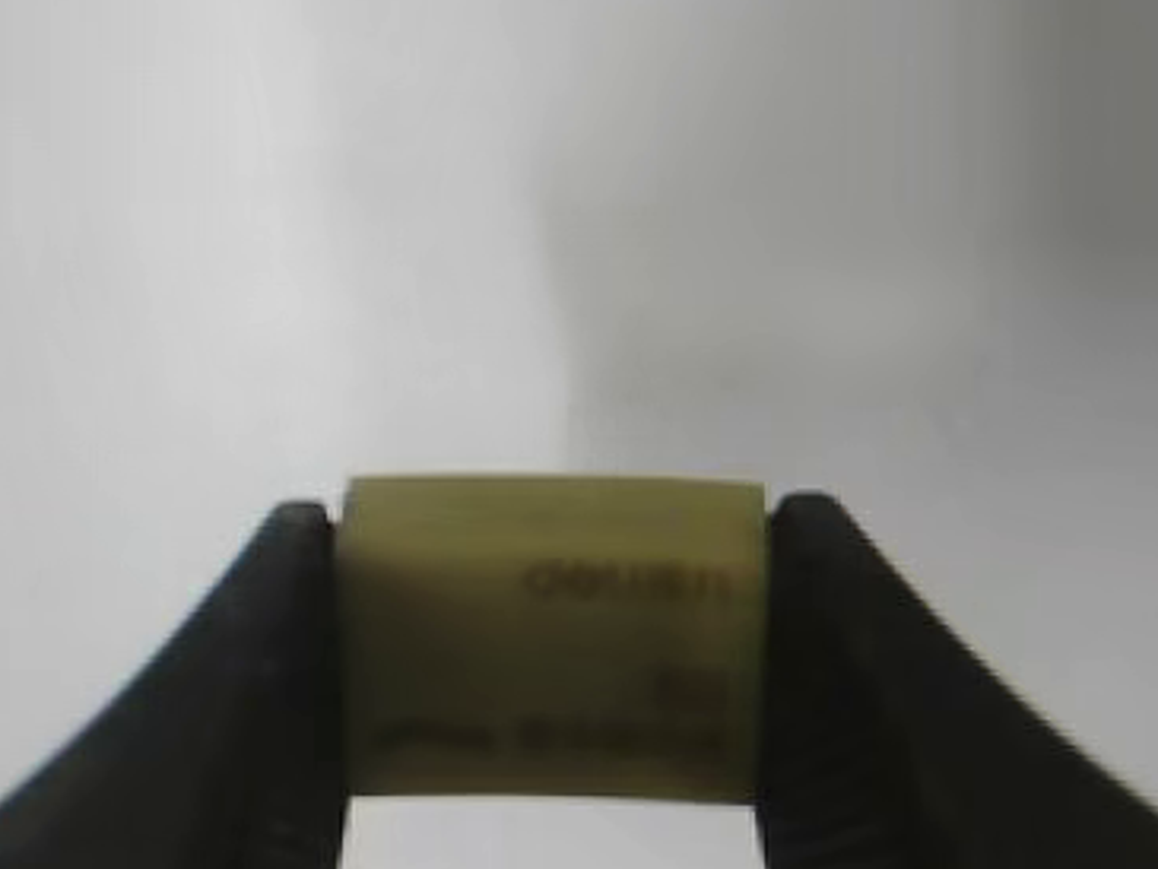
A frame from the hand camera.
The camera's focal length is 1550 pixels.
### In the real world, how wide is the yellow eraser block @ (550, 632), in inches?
1 inch

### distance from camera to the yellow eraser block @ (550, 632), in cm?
11 centimeters

